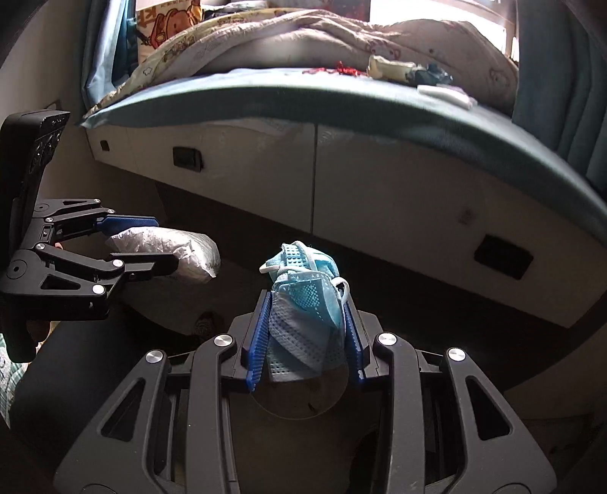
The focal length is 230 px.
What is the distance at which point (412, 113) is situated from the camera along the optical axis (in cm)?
14.5

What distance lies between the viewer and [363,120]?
16.0cm

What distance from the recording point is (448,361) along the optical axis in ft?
0.200

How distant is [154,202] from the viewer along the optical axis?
1.033 metres

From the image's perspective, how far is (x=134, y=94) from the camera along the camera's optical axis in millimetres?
439

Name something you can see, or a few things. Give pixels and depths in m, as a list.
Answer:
- mask [303, 304]: 0.101 m

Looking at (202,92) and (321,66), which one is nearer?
(202,92)

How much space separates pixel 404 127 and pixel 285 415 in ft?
2.455

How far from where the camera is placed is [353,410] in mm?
594

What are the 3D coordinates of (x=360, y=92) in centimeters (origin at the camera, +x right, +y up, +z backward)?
(4.6, 12.1, -16.1)

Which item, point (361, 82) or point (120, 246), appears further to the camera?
point (361, 82)

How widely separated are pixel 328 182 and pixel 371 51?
1.817ft

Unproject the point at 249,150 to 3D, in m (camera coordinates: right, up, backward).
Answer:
(-0.068, 0.110, -0.267)

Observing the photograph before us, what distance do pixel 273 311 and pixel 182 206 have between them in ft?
3.404

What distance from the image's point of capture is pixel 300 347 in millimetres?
96

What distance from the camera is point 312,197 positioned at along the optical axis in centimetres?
27.0

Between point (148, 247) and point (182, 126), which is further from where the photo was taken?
point (182, 126)

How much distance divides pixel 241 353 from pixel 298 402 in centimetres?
68.6
